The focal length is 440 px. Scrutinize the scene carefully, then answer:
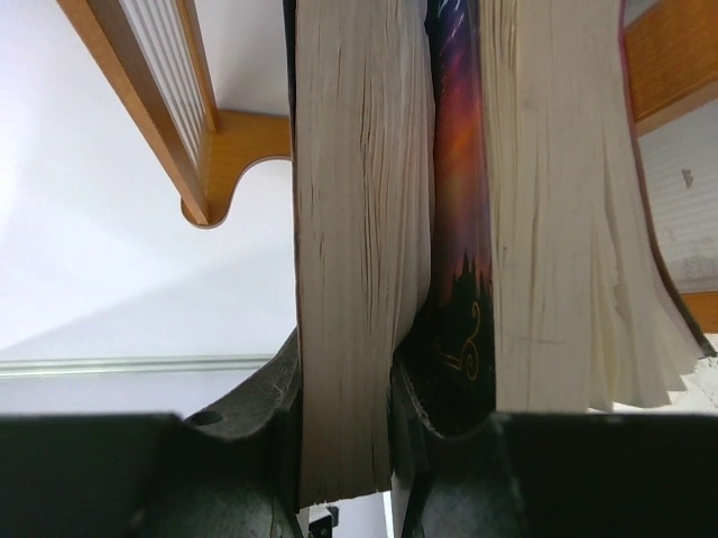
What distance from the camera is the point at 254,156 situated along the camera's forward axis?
40.7cm

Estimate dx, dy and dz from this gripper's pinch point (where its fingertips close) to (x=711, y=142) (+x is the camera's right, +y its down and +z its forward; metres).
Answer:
(0.192, -0.089, 0.084)

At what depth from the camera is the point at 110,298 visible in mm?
733

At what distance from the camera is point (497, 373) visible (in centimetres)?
8.4

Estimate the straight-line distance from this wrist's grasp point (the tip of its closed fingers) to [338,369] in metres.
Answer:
0.05

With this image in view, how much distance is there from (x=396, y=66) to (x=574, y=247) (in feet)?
0.18

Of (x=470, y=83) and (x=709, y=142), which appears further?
(x=709, y=142)

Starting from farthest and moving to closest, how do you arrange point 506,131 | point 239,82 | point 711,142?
point 239,82, point 711,142, point 506,131

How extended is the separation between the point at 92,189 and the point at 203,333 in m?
0.47

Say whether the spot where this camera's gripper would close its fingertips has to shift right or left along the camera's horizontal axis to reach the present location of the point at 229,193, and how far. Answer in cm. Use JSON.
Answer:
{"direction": "left", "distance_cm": 11.3}

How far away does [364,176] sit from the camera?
9.6 centimetres

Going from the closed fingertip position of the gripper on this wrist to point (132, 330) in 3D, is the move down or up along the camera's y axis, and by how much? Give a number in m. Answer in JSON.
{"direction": "down", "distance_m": 0.098}

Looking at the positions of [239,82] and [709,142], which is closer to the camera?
[709,142]

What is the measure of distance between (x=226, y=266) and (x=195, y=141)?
0.37m

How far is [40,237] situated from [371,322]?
2.046ft

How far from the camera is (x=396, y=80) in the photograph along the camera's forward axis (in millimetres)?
97

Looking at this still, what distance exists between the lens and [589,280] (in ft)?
0.28

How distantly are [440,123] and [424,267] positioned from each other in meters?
0.03

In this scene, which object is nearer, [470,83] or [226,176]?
[470,83]

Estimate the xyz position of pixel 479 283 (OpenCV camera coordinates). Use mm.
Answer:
(25, 3, 90)

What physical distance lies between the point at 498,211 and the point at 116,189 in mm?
511

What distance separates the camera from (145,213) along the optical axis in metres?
0.54

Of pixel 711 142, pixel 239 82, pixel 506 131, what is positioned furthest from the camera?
pixel 239 82

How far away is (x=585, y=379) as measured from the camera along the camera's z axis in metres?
0.08

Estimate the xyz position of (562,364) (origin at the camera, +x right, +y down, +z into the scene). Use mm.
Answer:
(39, 18, 83)

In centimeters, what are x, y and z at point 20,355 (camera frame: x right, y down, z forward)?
(-72.2, 18.4, 93.2)

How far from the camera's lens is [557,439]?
0.03 metres
